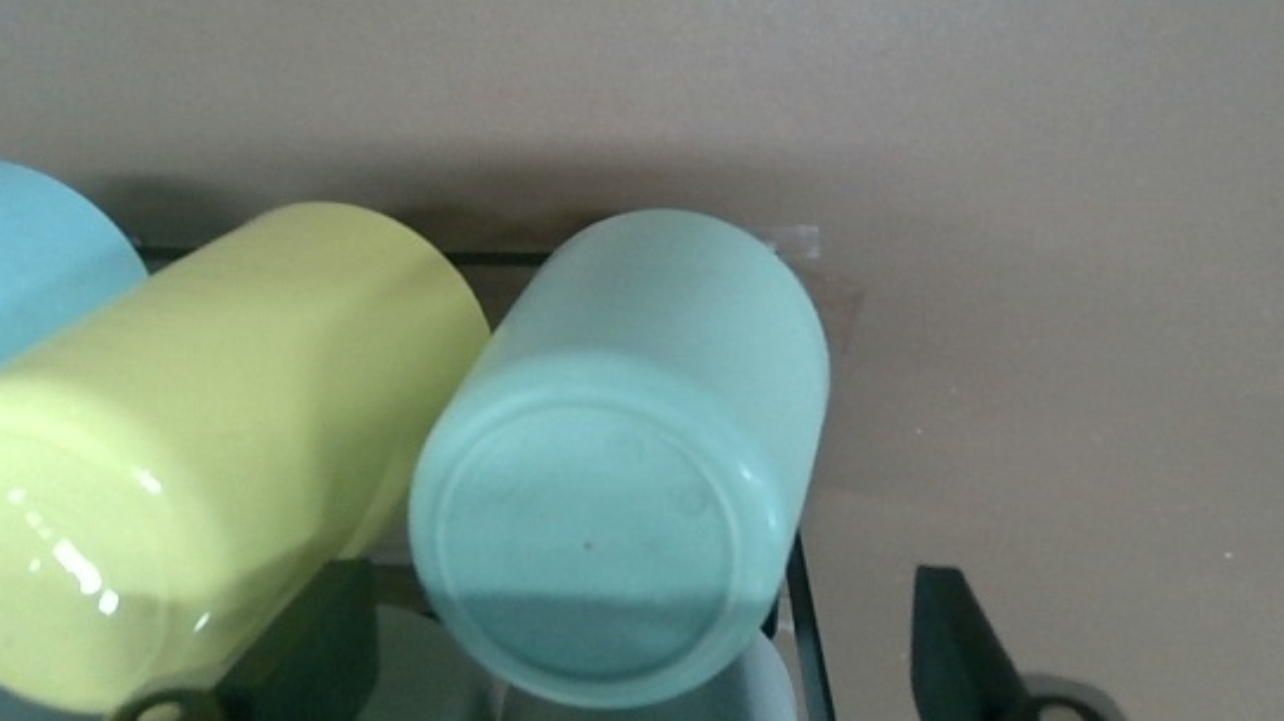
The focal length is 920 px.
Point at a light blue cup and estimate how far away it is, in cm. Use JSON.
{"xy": [611, 476], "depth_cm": 13.8}
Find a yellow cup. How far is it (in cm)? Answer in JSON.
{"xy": [166, 464], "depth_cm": 13.2}
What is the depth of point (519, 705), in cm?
18.4
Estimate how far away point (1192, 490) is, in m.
0.311
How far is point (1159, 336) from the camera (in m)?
0.300
